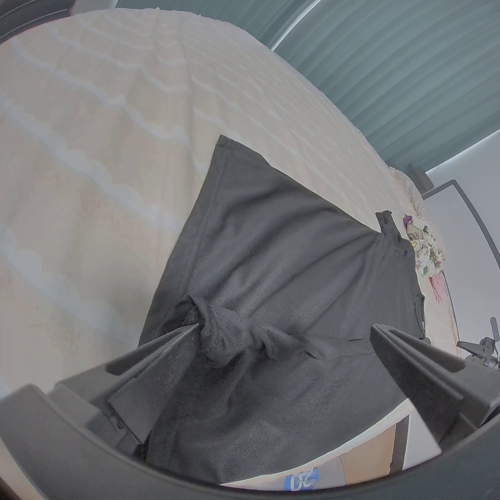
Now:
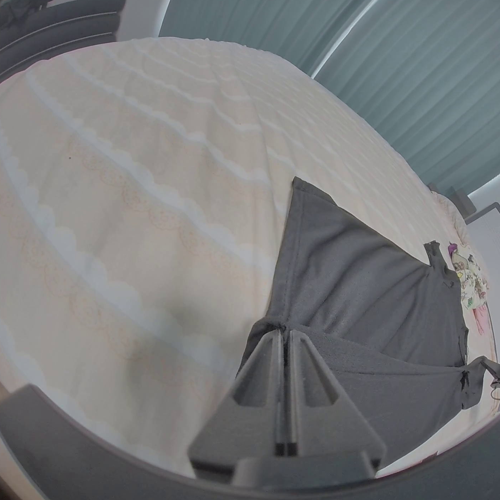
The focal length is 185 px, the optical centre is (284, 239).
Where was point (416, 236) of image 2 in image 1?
[367, 204]
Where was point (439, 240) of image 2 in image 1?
[392, 210]
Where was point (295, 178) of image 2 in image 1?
[220, 136]
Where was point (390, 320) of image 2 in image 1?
[330, 286]
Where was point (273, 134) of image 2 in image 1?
[206, 96]
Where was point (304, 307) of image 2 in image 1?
[214, 269]
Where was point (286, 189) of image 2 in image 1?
[210, 148]
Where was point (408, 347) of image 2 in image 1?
[353, 314]
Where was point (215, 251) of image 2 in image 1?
[117, 211]
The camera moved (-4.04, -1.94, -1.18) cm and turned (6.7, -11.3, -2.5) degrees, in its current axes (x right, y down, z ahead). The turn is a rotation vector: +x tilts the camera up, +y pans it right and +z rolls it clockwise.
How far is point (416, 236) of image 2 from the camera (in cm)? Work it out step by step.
Same point in image 1: (367, 204)
Lens distortion: too large to triangulate
Depth by eye ≈ 41.7 cm
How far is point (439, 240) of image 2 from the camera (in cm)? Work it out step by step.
Same point in image 1: (392, 210)
Lens distortion: too large to triangulate
Depth by eye ≈ 57.8 cm
